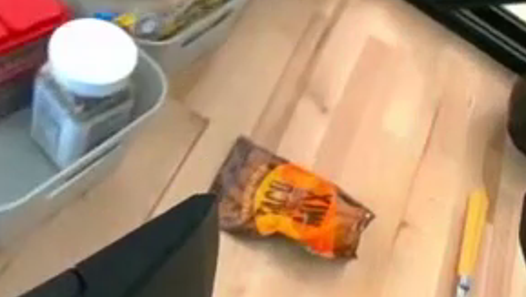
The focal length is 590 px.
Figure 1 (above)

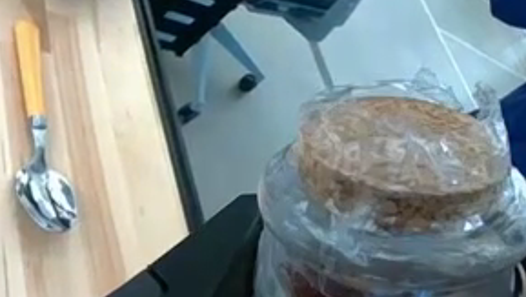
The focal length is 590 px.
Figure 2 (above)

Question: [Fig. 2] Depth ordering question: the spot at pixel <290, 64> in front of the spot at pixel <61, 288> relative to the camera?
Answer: no

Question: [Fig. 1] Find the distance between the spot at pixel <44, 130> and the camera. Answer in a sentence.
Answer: The scene depth at the spot at pixel <44, 130> is 37.4 centimetres.

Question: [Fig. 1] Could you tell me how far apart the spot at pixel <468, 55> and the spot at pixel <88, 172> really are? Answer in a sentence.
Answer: The distance of the spot at pixel <468, 55> from the spot at pixel <88, 172> is about 45.1 centimetres.

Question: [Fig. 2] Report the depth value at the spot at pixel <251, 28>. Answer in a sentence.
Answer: The spot at pixel <251, 28> has a depth from the camera of 235.8 centimetres.

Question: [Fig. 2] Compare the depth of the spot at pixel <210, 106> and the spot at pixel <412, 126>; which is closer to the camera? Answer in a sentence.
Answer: When the spot at pixel <210, 106> and the spot at pixel <412, 126> are compared by distance to the camera, the closer is the spot at pixel <412, 126>.

